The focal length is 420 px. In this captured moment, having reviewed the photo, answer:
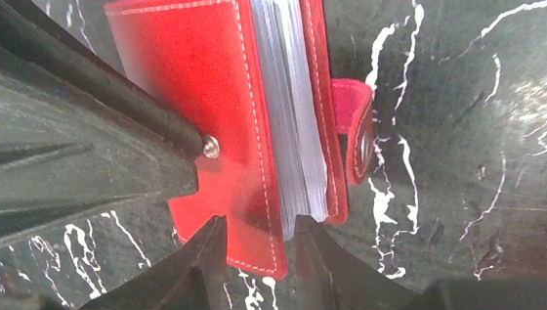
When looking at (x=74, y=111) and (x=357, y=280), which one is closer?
(x=357, y=280)

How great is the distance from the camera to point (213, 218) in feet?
0.45

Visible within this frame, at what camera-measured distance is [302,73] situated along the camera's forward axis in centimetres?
14.7

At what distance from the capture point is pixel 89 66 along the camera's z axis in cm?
13.0

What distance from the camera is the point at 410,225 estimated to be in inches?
6.86

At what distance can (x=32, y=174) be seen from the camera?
12.3cm

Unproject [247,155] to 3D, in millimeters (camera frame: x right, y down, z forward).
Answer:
(-9, 0, 146)

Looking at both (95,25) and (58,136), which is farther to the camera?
(95,25)

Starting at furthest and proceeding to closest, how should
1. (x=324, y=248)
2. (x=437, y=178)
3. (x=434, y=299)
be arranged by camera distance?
(x=437, y=178) > (x=324, y=248) > (x=434, y=299)

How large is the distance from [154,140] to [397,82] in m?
0.09

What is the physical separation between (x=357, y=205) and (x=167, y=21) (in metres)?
0.10

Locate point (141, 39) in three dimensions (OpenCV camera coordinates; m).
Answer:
(-0.046, -0.040, 0.148)

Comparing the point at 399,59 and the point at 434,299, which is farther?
the point at 399,59

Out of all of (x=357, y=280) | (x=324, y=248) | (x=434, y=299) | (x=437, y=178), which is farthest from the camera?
(x=437, y=178)

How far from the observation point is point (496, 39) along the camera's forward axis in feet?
0.44

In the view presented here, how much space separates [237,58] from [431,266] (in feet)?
0.40

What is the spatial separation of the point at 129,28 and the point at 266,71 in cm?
5.3

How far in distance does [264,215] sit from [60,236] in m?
0.19

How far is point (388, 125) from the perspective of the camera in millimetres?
159

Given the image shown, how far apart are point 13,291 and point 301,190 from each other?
1.024ft

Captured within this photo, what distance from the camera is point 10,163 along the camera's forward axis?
114 mm

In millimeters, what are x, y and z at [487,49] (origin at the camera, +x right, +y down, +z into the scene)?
(68, -33, 135)

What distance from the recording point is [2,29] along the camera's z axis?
0.384 ft
